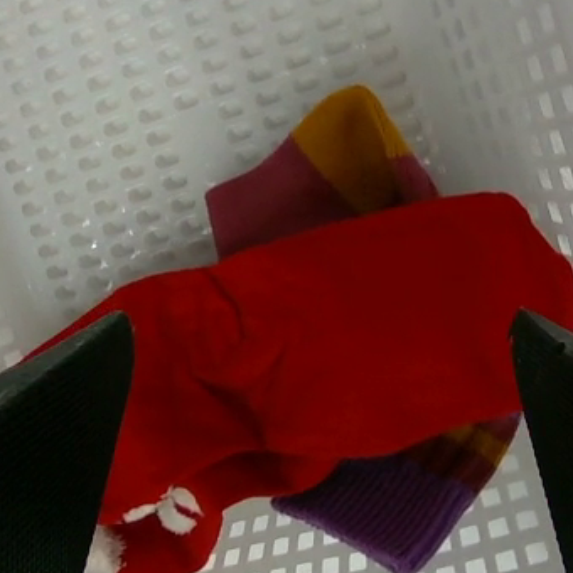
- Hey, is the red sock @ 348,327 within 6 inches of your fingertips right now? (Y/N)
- Y.
